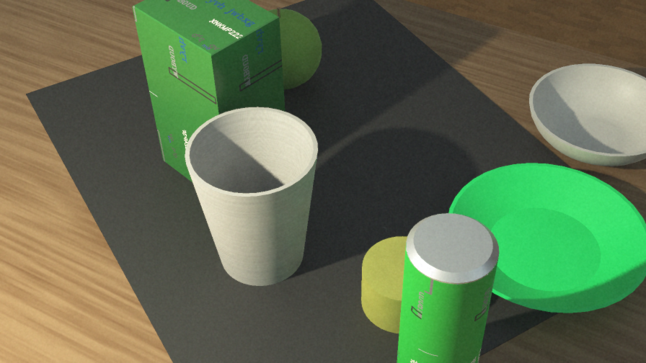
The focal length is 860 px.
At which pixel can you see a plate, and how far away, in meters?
(558, 236), 0.663 meters

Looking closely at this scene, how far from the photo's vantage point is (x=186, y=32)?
60.3 cm

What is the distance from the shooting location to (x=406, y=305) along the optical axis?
513 mm

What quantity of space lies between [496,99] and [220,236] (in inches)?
12.64

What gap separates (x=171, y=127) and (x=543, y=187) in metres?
0.30

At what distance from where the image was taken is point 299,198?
579mm

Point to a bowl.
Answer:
[592, 113]

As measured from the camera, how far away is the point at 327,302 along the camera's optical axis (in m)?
0.63

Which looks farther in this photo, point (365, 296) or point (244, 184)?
point (244, 184)

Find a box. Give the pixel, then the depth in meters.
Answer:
[206, 64], 0.594 meters

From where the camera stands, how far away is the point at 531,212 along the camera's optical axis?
2.235 feet

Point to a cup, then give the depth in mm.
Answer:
(255,165), 645 mm

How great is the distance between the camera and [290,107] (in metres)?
0.79

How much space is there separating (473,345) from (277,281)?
0.17 metres

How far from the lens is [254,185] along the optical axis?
656 millimetres

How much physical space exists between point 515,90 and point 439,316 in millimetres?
365

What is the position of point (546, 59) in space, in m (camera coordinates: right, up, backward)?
(0.218, 0.119, -0.834)

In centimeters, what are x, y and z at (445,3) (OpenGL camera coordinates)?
(36.6, 53.1, -254.8)

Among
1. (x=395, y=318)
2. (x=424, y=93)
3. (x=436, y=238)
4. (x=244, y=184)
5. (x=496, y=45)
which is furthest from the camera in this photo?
(x=496, y=45)

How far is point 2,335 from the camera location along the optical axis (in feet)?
2.01

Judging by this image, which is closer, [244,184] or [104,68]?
[244,184]
